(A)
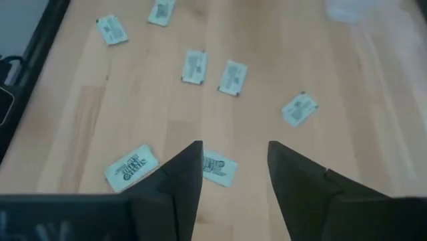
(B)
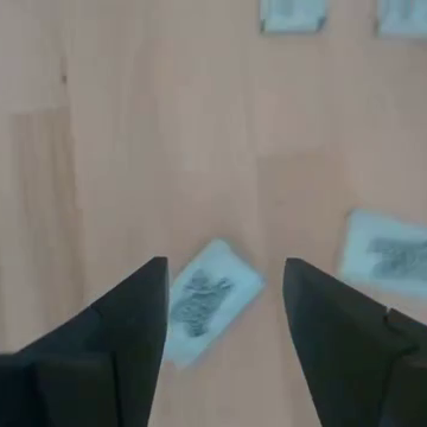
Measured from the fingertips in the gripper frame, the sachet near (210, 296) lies 0 mm to the left, 54 mm down and 75 mm forward.
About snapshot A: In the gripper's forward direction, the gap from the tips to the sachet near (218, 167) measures 151 mm.
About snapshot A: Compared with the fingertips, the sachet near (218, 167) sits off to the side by 3 mm to the left.
